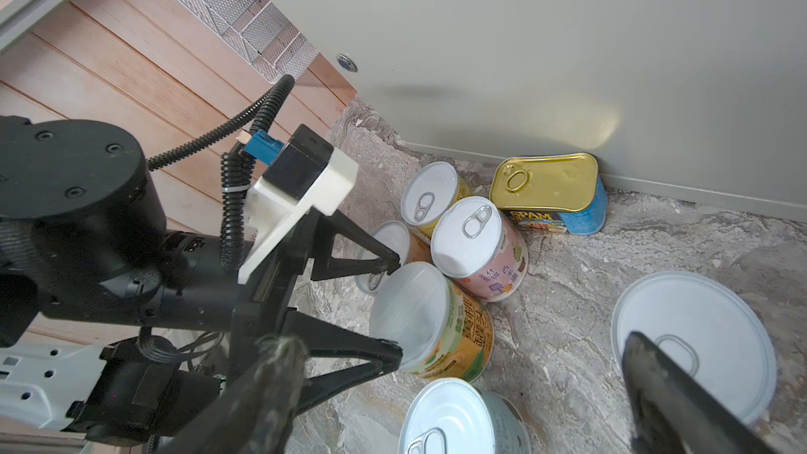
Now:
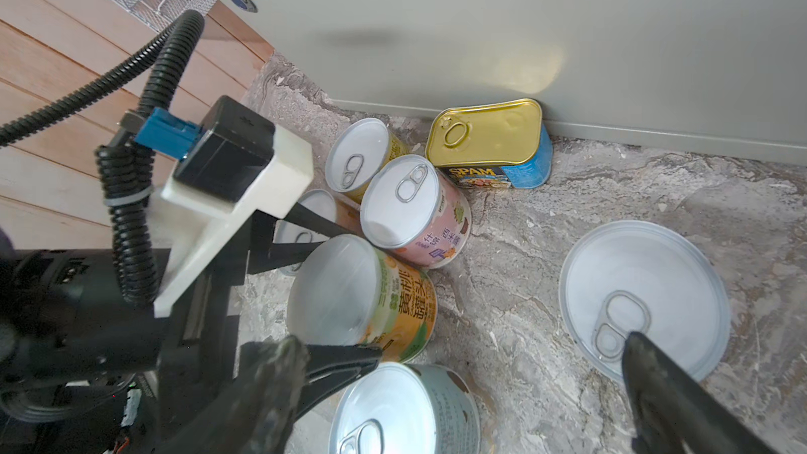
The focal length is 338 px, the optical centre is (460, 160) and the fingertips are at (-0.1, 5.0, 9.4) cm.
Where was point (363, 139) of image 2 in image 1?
[434, 180]
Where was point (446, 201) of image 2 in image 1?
[507, 240]
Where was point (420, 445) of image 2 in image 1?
out of view
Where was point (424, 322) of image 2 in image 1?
[482, 350]
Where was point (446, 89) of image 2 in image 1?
[508, 139]
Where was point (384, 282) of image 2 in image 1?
[452, 306]
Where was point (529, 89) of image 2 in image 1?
[586, 145]
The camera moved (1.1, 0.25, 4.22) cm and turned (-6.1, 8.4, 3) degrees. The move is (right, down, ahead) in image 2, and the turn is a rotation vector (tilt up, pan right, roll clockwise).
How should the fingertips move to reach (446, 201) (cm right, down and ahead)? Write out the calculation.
In image 1: (507, 240)
Lens distortion: small
With the camera's turn undone = (507, 240) rotated by (6.1, -8.4, -3) degrees = (460, 201)
Disparity in x = 460 - 446 = 14 px
Pixels from centre = 460 - 460 = 0 px
Depth = (focal length × move right - pixels from centre × move ahead) / disparity = (338 × 1.1 - 0 × 4.22) / 14 = (371.8 - 0) / 14 = 371.8 / 14 = 26.6 cm
Right of the camera ≈ -1.1 cm
Down from the camera ≈ 3.0 cm
From the fingertips = (right, down, depth) - fingertips = (-1.1, 3.0, 26.6) - (-0.1, 5.0, 9.4) = (-1.0, -2.0, 17.2) cm
Would closing now pinch that exact spot? no
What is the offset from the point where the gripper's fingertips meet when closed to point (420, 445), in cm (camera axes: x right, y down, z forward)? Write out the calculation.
In image 1: out of view, so can't triangulate
Depth by eye ≈ 18.3 cm
Right of the camera ≈ -2.1 cm
Down from the camera ≈ 14.5 cm
From the fingertips = (right, down, depth) - fingertips = (-2.1, 14.5, 18.3) - (-0.1, 5.0, 9.4) = (-2.0, 9.5, 8.9) cm
Would closing now pinch that exact spot? no
